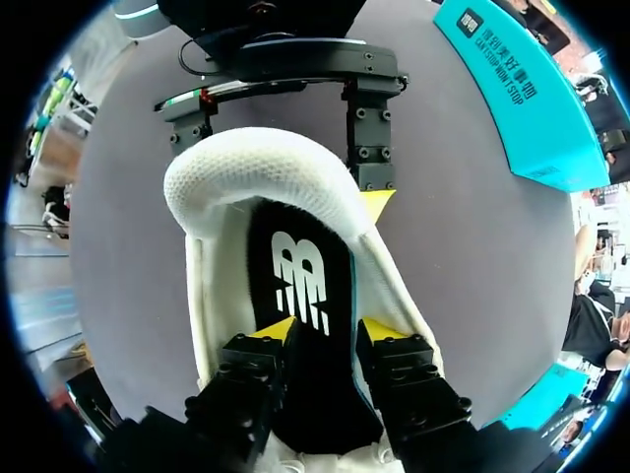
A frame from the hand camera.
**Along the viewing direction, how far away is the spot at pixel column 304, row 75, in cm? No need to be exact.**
7 centimetres

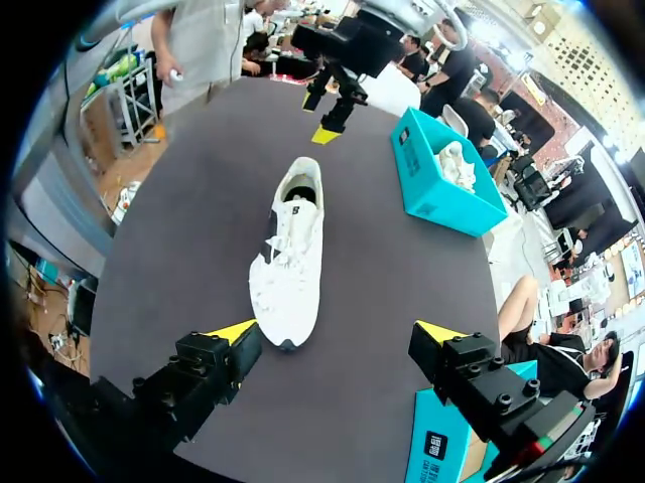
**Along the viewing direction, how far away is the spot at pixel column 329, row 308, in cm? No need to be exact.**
35 centimetres

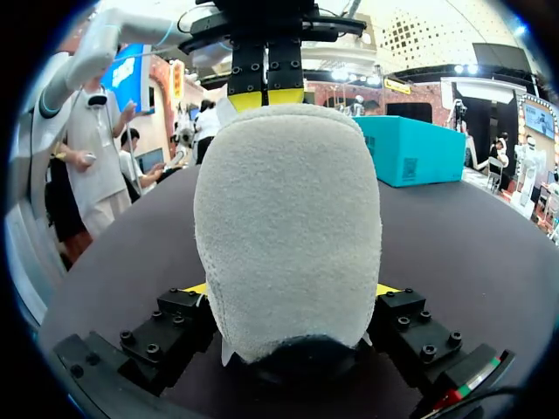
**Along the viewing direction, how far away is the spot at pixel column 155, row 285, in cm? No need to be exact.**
14 centimetres

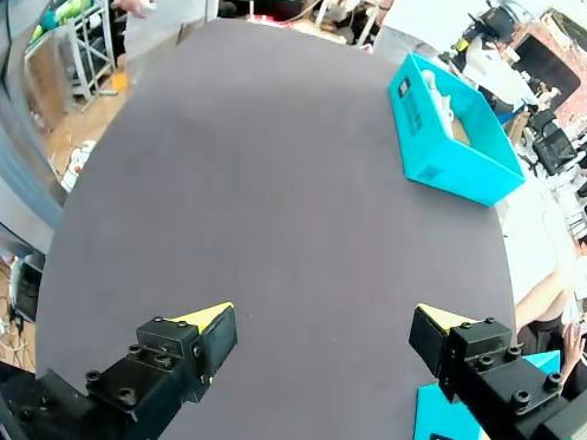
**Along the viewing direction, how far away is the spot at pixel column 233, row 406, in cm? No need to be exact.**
25 centimetres

